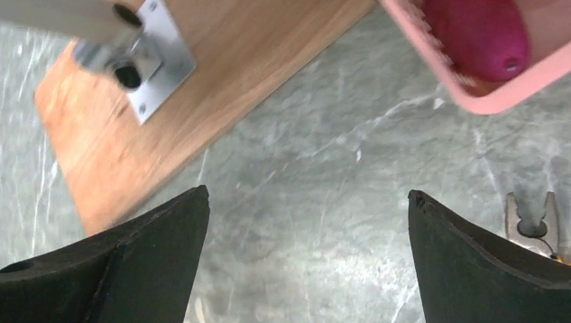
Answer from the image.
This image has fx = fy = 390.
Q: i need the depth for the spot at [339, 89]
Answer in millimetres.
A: 315 mm
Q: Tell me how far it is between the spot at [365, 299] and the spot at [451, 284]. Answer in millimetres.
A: 240 mm
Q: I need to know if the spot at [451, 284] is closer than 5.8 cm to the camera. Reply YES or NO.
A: NO
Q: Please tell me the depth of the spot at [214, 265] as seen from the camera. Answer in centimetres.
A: 41.1 cm
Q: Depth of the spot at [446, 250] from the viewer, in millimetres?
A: 99 mm
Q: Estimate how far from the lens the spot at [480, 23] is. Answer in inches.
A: 7.2 in
